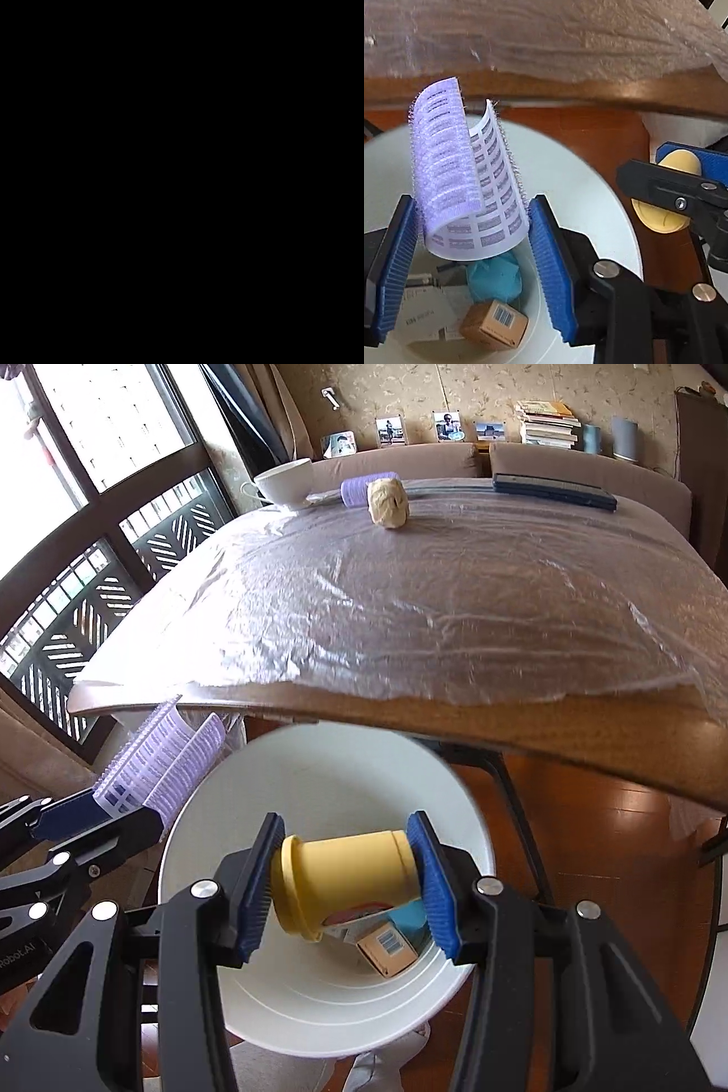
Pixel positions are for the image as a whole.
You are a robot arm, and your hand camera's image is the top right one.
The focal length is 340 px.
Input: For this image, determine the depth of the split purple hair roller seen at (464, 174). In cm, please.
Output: 10.6 centimeters
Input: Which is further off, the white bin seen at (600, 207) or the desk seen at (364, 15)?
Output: the white bin
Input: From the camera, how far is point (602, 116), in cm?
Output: 146.5 centimeters
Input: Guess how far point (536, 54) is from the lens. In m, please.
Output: 0.222 meters
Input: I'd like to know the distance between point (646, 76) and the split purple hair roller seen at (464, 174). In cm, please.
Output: 20.2 centimeters
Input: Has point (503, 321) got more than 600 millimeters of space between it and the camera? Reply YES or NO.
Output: NO
